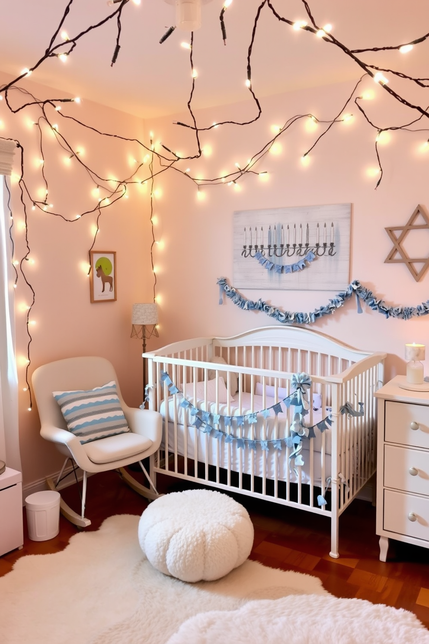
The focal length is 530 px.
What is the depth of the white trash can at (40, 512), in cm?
270.9
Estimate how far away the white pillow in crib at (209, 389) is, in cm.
327.0
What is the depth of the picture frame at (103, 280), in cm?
360.5
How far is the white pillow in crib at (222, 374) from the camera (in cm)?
352.7
